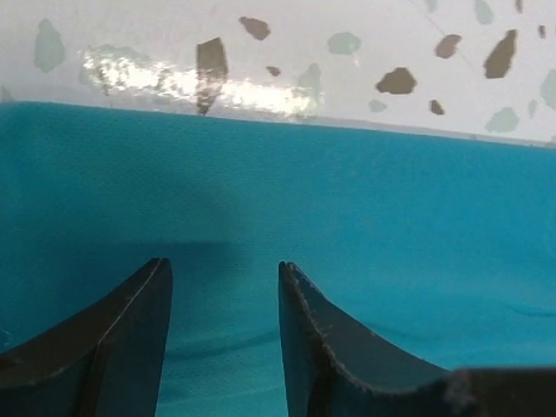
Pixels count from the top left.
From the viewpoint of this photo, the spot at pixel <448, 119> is 0.206 meters away.
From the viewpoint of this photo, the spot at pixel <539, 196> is 0.232 meters away.
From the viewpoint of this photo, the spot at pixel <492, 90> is 0.214 meters away.
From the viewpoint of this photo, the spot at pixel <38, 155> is 0.132 meters away.
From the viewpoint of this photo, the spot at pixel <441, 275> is 0.210 meters away.
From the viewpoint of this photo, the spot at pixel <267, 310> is 0.177 meters away.
